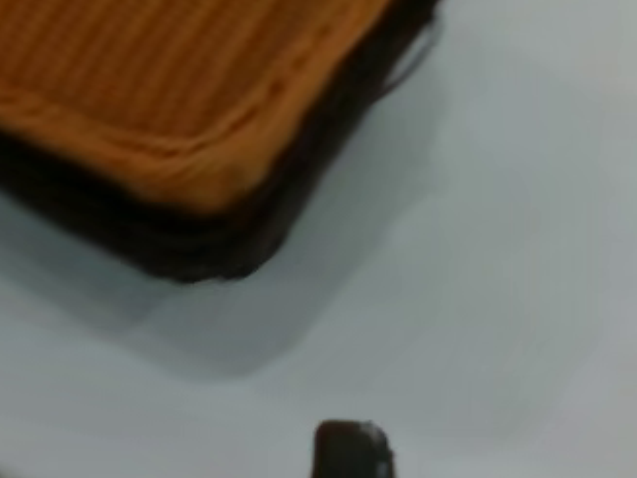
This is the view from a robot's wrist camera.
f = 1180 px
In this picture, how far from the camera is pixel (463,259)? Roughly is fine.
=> I'd say 21 in.
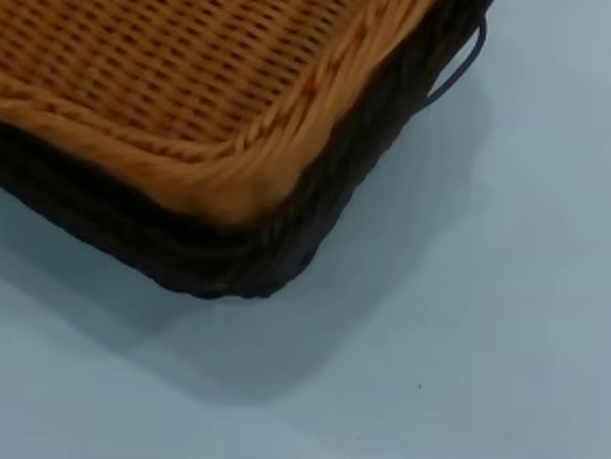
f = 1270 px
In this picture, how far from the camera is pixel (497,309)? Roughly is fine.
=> I'd say 20 in.
